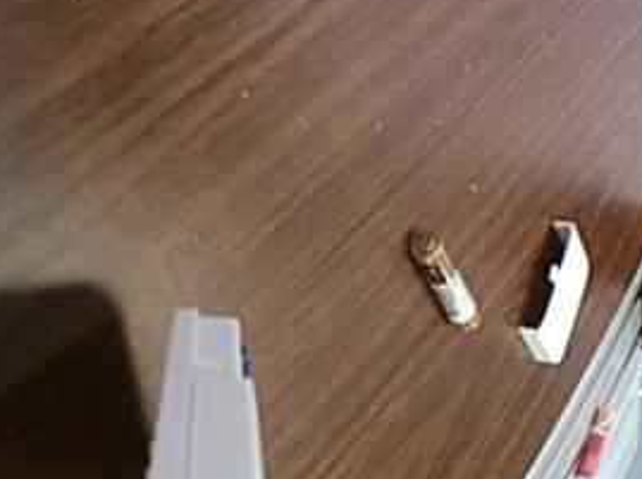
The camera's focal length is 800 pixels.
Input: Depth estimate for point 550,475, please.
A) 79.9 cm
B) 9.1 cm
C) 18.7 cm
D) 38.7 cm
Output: D) 38.7 cm
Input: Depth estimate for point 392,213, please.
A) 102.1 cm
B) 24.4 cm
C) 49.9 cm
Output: B) 24.4 cm
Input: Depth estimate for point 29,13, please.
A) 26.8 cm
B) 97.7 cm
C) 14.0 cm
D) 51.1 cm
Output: C) 14.0 cm
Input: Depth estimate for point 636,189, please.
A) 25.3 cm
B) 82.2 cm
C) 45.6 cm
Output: C) 45.6 cm
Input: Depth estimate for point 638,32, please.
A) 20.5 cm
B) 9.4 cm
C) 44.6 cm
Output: C) 44.6 cm
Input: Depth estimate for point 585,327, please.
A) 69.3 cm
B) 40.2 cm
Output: B) 40.2 cm
